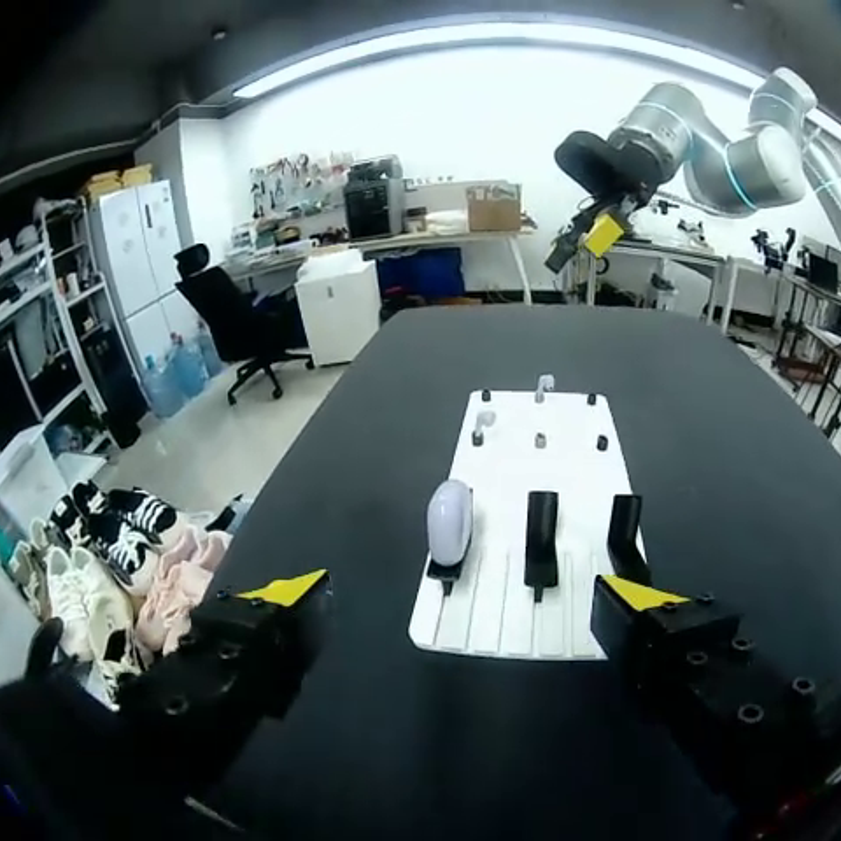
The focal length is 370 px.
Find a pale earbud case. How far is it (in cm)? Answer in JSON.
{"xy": [451, 519], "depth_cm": 22.1}
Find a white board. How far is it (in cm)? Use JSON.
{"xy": [494, 617], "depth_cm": 21.7}
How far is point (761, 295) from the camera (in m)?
2.43
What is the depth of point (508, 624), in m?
0.21
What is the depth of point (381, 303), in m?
2.55
